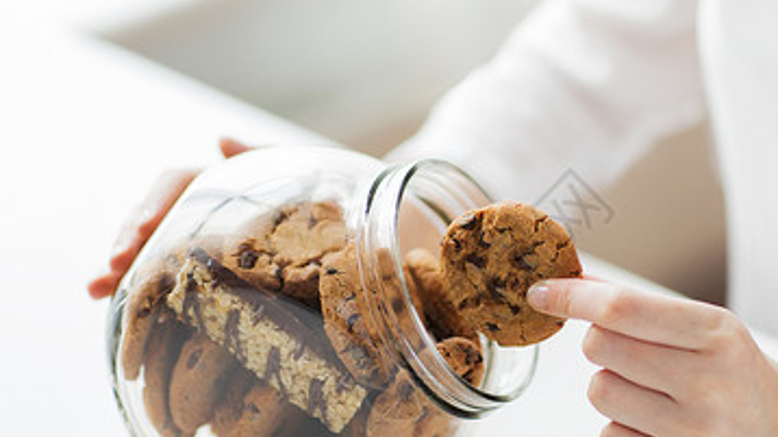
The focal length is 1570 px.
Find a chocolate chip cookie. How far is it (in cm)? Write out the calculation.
Position in the image: (350, 318)
Opposite edges: (333, 253), (372, 385)
Size in pixels = √((372 − 333)² + (385 − 253)²) = 138 px
Actual size ≈ 6.2 cm
Depth = focal length × actual size / size in pixels = 1570 × 6.2 / 138 = 70.5 cm
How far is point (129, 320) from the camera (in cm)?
74.7
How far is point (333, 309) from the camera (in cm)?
69.8
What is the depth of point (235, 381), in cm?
71.1
